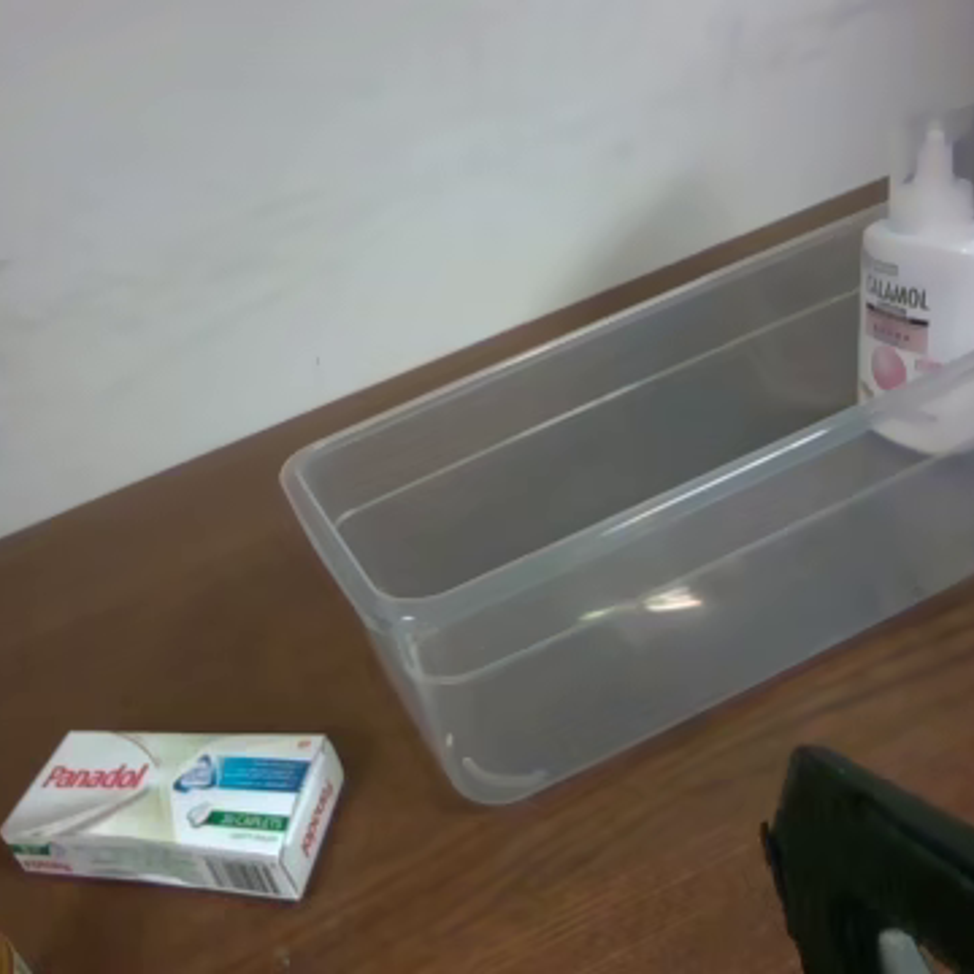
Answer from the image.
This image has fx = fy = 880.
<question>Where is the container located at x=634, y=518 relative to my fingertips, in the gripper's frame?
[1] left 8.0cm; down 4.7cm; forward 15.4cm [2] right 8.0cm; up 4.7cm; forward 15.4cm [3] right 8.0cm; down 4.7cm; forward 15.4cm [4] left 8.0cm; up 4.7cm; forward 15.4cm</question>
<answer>[3]</answer>
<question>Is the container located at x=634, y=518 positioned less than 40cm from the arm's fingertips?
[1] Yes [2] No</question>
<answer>[1]</answer>
